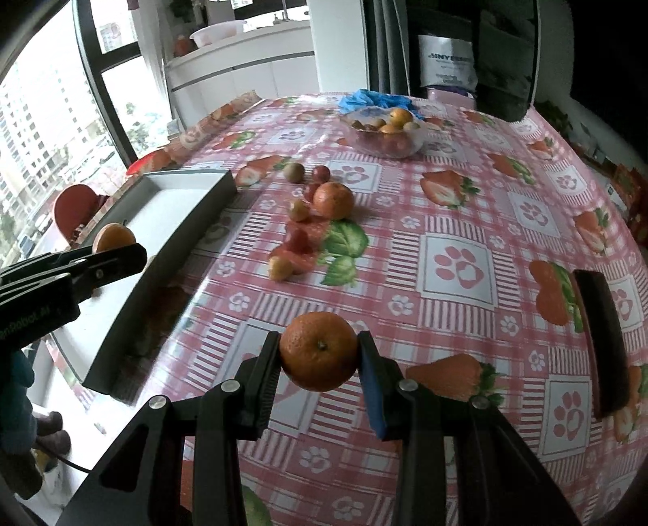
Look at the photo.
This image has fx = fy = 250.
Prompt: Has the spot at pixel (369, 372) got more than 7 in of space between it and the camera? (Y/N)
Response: N.

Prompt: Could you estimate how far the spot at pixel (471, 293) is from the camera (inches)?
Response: 7.0 in.

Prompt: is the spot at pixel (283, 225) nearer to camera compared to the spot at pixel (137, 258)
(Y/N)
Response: N.

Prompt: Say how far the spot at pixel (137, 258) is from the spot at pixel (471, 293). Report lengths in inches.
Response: 9.6 in.

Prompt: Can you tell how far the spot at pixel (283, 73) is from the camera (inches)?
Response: 43.1 in.

